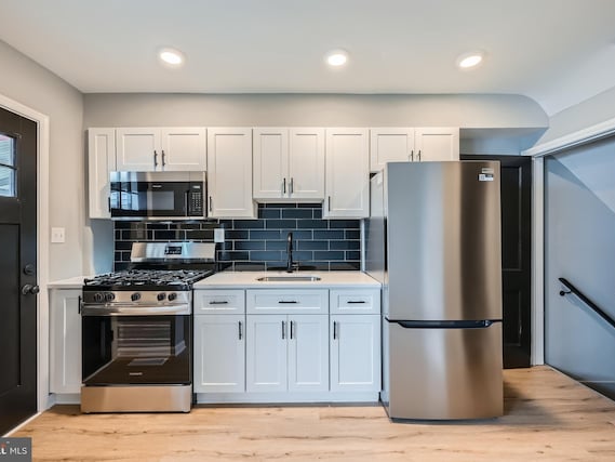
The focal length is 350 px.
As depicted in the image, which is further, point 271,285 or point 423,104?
point 423,104

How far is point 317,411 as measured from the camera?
94.5 inches

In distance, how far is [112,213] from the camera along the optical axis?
8.85 feet

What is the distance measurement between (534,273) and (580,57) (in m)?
1.80

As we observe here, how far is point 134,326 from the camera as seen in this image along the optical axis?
2.37 metres

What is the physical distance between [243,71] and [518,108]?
7.34ft

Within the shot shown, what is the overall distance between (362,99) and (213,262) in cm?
188

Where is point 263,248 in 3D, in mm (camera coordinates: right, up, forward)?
(-400, -156, 3129)

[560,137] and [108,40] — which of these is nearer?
[108,40]

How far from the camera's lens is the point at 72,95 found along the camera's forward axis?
8.82ft

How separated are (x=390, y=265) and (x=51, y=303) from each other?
234 centimetres

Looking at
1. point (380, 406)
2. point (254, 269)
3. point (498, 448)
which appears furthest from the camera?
point (254, 269)

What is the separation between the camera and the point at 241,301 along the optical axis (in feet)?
8.02

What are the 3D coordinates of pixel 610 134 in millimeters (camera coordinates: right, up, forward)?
(2087, 664, 2428)

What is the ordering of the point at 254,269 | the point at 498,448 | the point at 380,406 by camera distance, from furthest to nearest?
the point at 254,269 > the point at 380,406 > the point at 498,448

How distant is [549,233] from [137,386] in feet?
11.9

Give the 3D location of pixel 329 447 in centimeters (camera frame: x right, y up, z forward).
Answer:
(12, -125, 201)

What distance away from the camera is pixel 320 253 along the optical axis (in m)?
3.14

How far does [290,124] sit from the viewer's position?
112 inches

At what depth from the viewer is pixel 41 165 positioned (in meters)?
2.35

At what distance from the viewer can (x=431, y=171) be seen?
219 centimetres

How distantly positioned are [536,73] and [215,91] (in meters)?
2.40

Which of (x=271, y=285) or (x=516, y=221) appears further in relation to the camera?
(x=516, y=221)
